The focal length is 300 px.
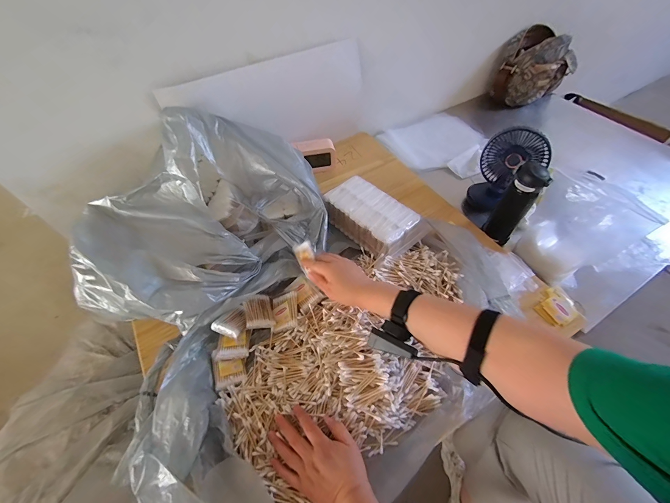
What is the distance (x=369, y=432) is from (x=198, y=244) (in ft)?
1.477

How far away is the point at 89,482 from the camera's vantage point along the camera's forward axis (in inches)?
27.12

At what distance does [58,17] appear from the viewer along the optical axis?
1.720 ft

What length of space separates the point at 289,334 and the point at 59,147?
597 millimetres

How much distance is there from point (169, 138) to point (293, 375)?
50.4 centimetres

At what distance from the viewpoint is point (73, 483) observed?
79.6cm

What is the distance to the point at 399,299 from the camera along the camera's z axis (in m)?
0.446

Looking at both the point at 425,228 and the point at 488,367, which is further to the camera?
the point at 425,228

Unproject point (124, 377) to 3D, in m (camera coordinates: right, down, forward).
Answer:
(-0.633, 0.379, 0.897)

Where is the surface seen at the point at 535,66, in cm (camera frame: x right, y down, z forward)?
(73.4, -67.6, 109.0)

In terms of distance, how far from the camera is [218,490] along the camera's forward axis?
0.406 meters

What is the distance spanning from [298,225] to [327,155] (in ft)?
0.969

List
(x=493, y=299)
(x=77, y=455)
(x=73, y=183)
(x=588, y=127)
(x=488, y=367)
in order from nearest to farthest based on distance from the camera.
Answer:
(x=488, y=367) → (x=493, y=299) → (x=73, y=183) → (x=77, y=455) → (x=588, y=127)

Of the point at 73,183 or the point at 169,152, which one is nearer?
the point at 169,152

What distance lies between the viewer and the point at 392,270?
61.3 centimetres

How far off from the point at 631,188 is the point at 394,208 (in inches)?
30.92

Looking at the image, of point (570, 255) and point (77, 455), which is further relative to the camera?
point (77, 455)

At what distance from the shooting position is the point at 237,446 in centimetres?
46.1

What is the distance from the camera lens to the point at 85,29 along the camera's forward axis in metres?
0.539

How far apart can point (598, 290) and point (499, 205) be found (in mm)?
295

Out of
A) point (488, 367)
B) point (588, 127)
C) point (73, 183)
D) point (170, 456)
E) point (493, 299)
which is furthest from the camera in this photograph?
point (588, 127)

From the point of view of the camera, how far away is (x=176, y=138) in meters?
0.571

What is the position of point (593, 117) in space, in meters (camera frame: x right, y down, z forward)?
(0.968, -0.503, 1.118)
